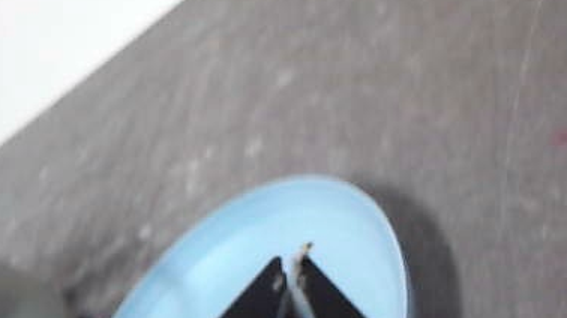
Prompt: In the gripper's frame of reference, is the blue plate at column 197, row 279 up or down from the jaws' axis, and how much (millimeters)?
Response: Down by 129 mm.

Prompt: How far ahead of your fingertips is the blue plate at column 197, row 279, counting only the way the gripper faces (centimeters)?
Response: 20 cm.

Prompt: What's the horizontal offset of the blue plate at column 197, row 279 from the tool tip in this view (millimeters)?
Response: Left by 50 mm.

